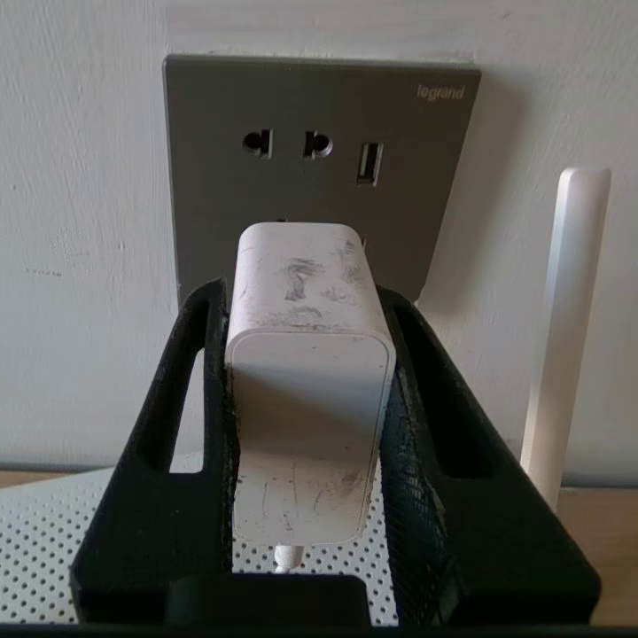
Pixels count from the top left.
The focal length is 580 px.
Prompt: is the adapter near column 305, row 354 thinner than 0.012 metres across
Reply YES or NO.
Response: NO

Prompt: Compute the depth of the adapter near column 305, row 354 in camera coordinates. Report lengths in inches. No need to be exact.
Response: Roughly 4 inches from the viewpoint.

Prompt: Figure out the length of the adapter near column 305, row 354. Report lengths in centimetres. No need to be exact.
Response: Best guess, 7 centimetres.

